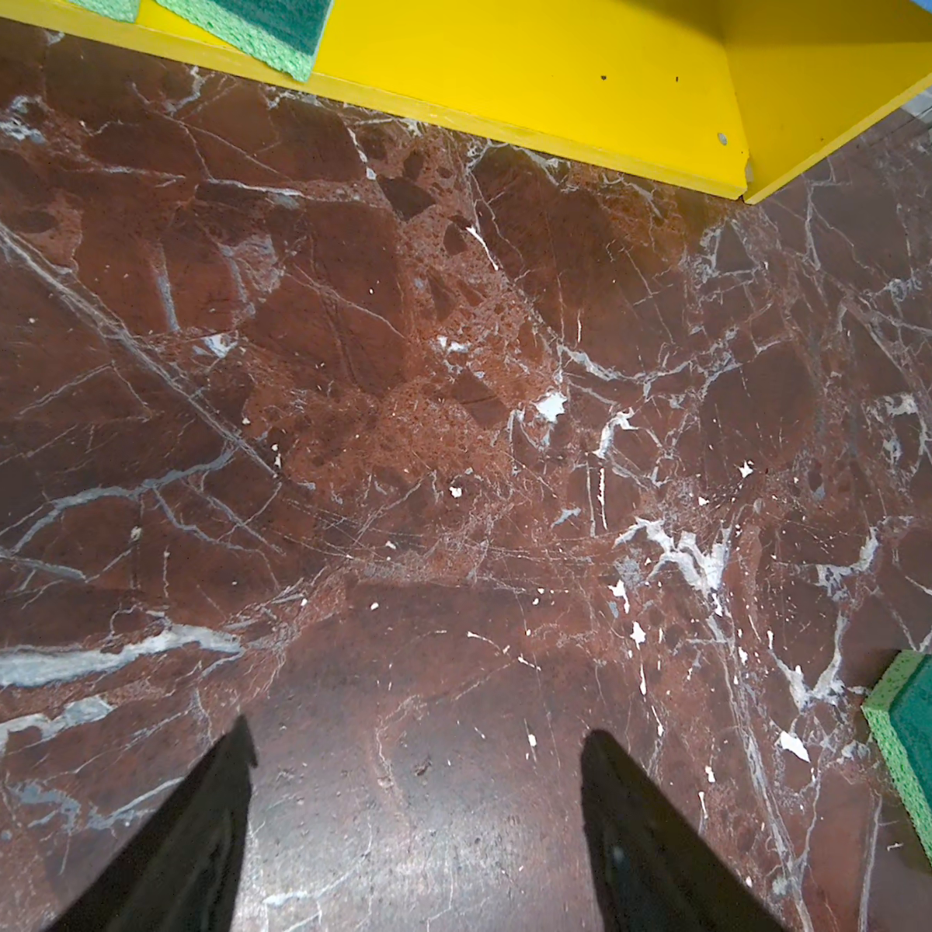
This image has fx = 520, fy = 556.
- jaw tips to the green sponge located at 276,30 forward along the gripper's pointing direction (centimetres): 22.5
- jaw alignment to the green sponge located at 276,30 (centimetres; count left and down as positive): [5.8, -14.4]
- left/right shift for the green-topped sponge located at 923,729 (centimetres; count left as positive): -32.9
- forward gripper travel left to the green-topped sponge located at 923,729 (centimetres): 16.3
